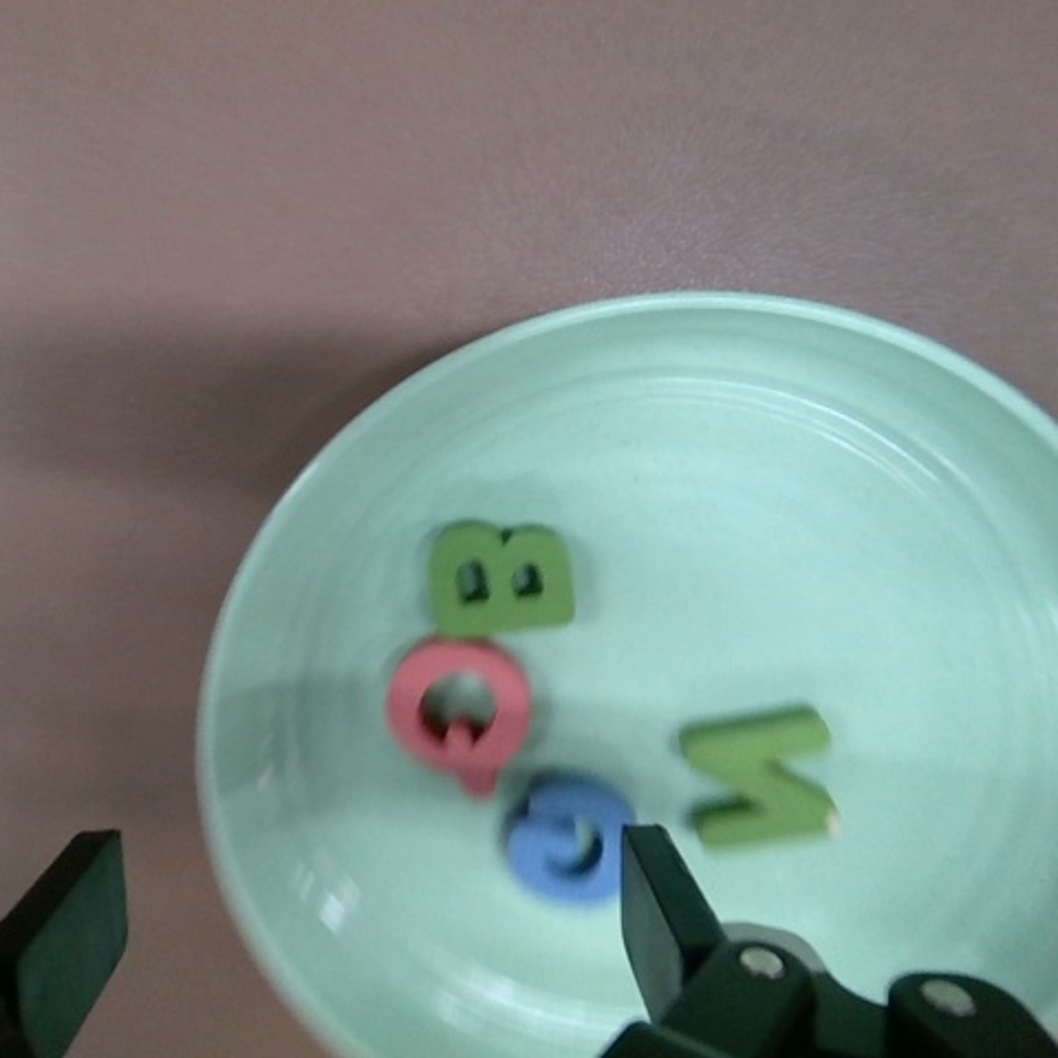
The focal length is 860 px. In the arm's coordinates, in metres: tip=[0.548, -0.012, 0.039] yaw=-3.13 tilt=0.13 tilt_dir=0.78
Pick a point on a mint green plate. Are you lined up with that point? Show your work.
Mint green plate: pixel (807, 508)
Going straight down, the gripper lands at: (396, 752)
Gap right in the image ≈ 0.090 m
Gap up in the image ≈ 0.059 m
Image right, in the arm's axes = (cos(yaw), sin(yaw)) = (cos(-3.13), sin(-3.13)) = (-1.000, -0.012)
Image up, in the arm's axes = (-sin(yaw), cos(yaw)) = (0.012, -1.000)
Move = gap right × image right + gap up × image up = 0.090 × (-1.000, -0.012) + 0.059 × (0.012, -1.000) = (-0.089, -0.060) m
New position = tip + move = (0.548, -0.012) + (-0.089, -0.060) = (0.459, -0.072) m
Distance to move = √((-0.089)² + (-0.060)²) = 0.107 m
Lined up (within 0.02 m)? 0.107 ≥ 0.02, so no
